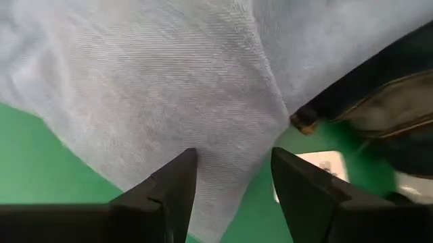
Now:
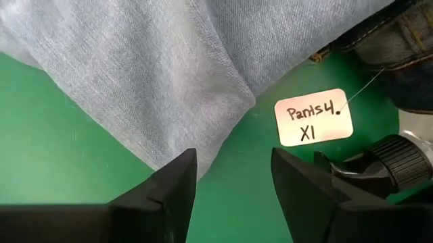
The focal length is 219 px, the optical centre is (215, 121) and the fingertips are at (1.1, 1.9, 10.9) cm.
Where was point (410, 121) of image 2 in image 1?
[406, 181]
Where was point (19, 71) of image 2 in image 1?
[21, 120]
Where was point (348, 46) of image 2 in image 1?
[336, 118]
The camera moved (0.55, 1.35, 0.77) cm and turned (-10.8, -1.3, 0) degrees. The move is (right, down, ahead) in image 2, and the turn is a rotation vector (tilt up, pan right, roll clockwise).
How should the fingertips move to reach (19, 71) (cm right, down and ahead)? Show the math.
In image 1: (21, 120)
Lens distortion: small
Corrected for the turn = (21, 120) rotated by (10.8, 1.3, 0) degrees = (26, 79)
Shift in y = 79 - 71 = 8 px, too small to triangulate
Depth: about 15.1 cm
Right of the camera: about -13.8 cm
Down from the camera: about -3.5 cm
From the fingertips = (right, down, depth) - fingertips = (-13.8, -3.5, 15.1) - (1.1, 1.9, 10.9) = (-14.9, -5.4, 4.2) cm
Between the fingers? no
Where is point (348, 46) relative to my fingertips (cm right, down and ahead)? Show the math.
In image 1: (336, 118)
Lens distortion: small
Corrected for the turn = (336, 118) rotated by (10.8, 1.3, 0) degrees = (345, 76)
Shift in y = 76 - 46 = 30 px
Pixels from centre = 76 - 121 = -45 px
Depth = (focal length * move down - pixels from centre * move ahead) / shift = (219 * 1.35 - (-45) * 0.77) / 30 = (295.65 - (-34.65)) / 30 = 330.3 / 30 = 11.0 cm
Right of the camera = (x - centre x) * depth / focal length = (348 - 215) * 11.0 / 219 = 6.7 cm
Down from the camera = (y - centre y) * depth / focal length = (46 - 121) * 11.0 / 219 = -3.8 cm
From the fingertips = (right, down, depth) - fingertips = (6.7, -3.8, 11.0) - (1.1, 1.9, 10.9) = (5.6, -5.7, 0.1) cm
Between the fingers? no
